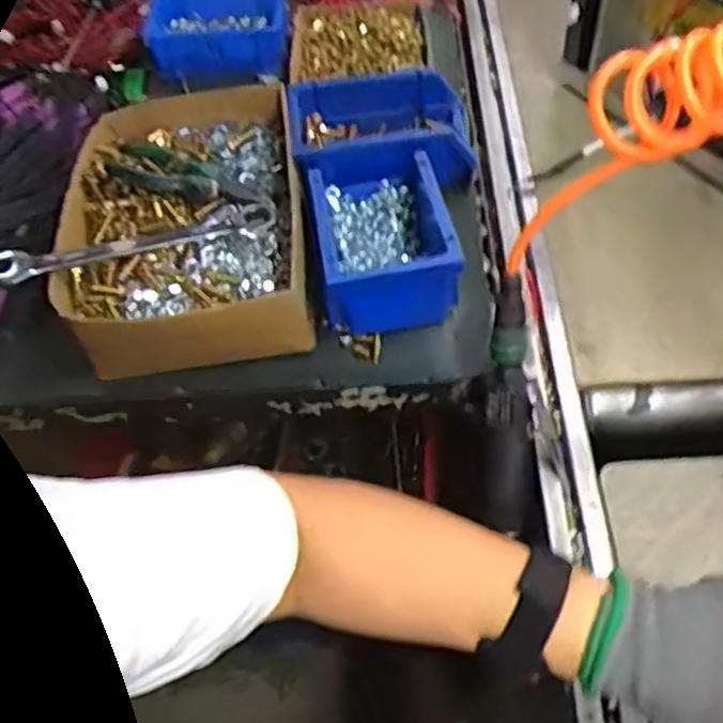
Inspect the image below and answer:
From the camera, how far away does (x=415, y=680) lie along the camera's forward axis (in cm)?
113.4

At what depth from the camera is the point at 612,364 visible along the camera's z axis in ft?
1.962

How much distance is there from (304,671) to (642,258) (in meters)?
0.805

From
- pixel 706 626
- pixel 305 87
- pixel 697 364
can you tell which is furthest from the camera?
pixel 305 87

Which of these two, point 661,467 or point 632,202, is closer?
point 661,467

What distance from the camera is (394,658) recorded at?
1.154 metres

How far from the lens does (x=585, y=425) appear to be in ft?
1.918

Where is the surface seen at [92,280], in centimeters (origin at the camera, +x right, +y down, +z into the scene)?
(-19.7, -5.9, 56.9)

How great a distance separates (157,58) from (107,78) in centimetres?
5.6

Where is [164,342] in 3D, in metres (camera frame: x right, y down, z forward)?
(-0.141, -0.013, 0.554)

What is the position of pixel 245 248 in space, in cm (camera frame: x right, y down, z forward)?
(-9.2, -8.9, 60.9)

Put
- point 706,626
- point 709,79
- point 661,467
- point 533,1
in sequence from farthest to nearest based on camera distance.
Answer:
point 533,1 > point 661,467 > point 709,79 > point 706,626

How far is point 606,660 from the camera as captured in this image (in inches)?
14.49

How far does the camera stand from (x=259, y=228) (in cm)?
60.8

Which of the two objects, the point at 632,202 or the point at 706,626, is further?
the point at 632,202

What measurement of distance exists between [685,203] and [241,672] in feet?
2.927

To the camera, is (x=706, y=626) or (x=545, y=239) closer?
(x=706, y=626)

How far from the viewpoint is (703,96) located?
1.448 feet

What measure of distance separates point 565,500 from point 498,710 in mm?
689

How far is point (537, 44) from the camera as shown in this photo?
1122 mm

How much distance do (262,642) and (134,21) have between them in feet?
2.804

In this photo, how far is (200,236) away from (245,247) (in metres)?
0.035

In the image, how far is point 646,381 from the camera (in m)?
0.588
